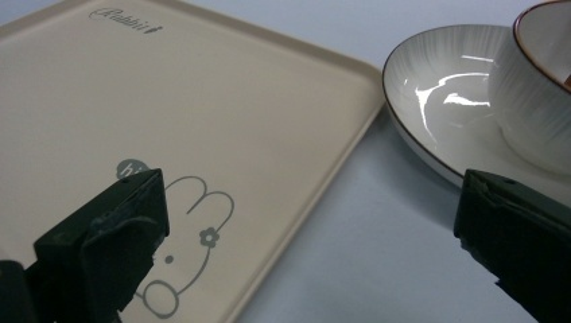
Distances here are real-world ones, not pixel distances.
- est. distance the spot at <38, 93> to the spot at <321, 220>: 0.263 m.
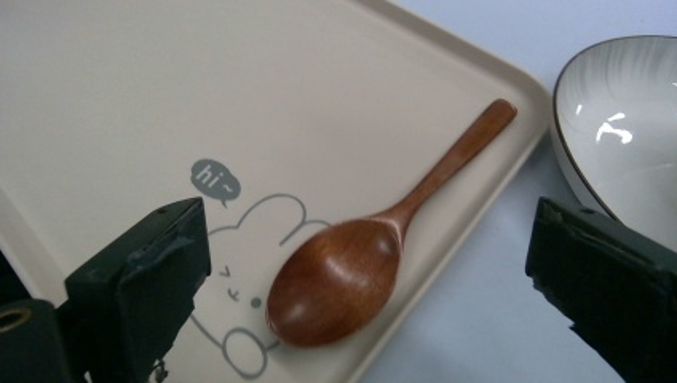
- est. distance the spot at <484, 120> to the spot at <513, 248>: 0.077 m.
